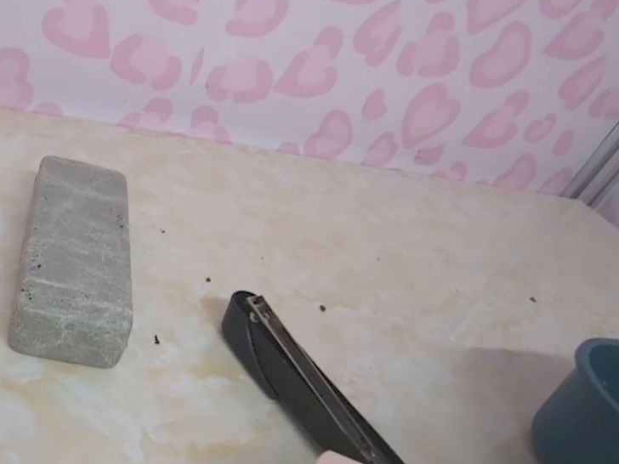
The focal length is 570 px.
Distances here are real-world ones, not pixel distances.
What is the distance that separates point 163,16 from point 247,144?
0.176 meters

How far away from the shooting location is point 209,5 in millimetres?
568

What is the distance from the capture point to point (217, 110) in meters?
0.635

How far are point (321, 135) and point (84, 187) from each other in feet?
1.265

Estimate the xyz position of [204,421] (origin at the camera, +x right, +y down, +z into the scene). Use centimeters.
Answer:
(-5.8, 9.9, 31.6)

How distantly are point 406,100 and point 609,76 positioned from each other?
267 mm

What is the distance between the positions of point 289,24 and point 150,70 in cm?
14.8

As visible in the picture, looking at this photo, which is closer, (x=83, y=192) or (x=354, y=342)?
(x=83, y=192)

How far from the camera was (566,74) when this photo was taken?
2.747 feet

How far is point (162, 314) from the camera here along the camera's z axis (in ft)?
1.204

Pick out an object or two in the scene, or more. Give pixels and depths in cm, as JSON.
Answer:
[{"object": "grey speckled block", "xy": [75, 263], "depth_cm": 31.0}]

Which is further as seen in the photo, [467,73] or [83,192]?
[467,73]

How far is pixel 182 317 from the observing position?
14.74 inches

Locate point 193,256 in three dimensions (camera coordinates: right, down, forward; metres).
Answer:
(-0.088, 0.017, 0.433)

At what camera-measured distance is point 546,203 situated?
2.832 ft

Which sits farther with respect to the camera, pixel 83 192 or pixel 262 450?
pixel 83 192

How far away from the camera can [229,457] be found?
0.306m

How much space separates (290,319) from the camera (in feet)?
1.402
